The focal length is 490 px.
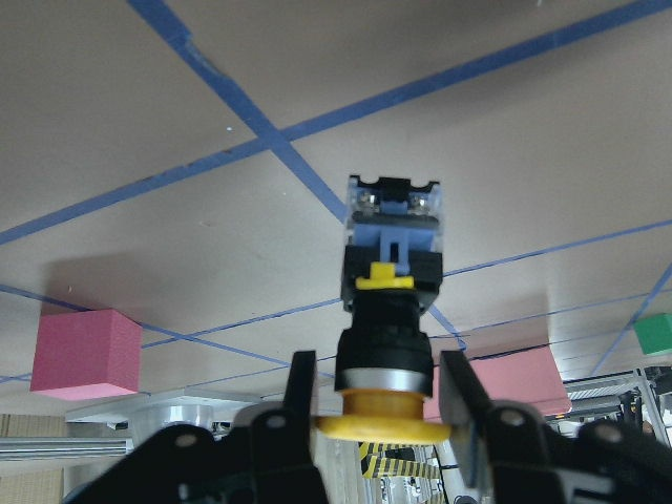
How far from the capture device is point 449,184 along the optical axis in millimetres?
280

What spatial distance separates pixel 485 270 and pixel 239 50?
1.019 ft

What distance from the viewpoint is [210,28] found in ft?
0.537

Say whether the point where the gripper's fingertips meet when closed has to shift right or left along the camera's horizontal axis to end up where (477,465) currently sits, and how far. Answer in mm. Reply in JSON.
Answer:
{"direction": "right", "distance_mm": 19}

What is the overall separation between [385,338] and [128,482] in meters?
0.071

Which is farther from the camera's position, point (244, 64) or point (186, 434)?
point (244, 64)

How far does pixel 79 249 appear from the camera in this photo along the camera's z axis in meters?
0.298

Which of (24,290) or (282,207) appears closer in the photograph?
(282,207)

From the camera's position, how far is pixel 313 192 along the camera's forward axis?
0.887 ft

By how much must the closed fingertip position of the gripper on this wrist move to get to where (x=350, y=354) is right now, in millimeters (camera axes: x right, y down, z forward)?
(-10, -10, -23)

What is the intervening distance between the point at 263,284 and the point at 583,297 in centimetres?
37.2

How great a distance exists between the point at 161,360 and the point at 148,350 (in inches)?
2.38

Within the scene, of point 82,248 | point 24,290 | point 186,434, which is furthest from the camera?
point 24,290

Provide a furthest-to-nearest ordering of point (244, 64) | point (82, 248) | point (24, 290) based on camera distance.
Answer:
point (24, 290)
point (82, 248)
point (244, 64)

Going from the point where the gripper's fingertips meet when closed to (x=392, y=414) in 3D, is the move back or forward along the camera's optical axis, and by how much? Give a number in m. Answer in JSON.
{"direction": "back", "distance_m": 0.029}

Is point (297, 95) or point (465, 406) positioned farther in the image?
point (297, 95)

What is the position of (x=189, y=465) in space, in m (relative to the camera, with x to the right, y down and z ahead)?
(-0.031, 0.043, 0.098)

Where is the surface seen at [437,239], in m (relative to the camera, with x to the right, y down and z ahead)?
(0.028, -0.003, 0.147)

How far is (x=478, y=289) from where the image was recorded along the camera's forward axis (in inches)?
18.64

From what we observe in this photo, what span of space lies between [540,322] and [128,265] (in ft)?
1.698

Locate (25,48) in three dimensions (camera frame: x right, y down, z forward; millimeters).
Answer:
(-106, -67, 162)

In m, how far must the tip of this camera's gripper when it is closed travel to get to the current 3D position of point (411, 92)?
0.115

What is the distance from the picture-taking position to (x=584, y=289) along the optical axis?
0.519m

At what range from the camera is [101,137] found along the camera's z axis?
20.6 cm

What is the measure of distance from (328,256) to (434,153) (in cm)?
13.1

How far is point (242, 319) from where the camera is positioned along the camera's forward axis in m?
0.472

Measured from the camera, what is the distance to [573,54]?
0.641 feet
